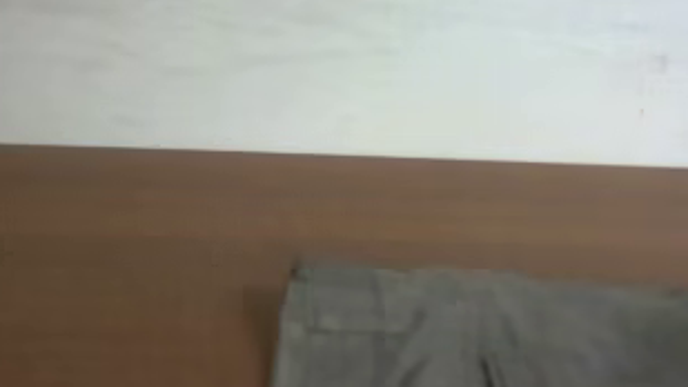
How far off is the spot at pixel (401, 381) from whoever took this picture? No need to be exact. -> 14 inches.
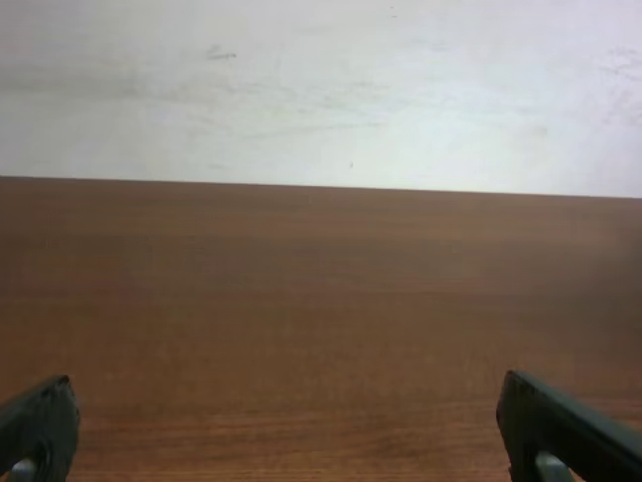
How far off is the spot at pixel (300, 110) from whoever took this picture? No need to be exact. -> 23 inches.
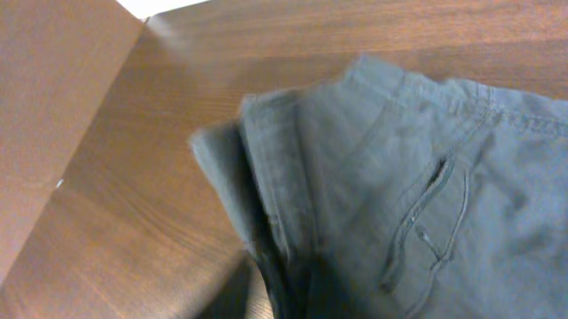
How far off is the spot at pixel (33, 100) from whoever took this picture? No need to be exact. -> 21 inches.
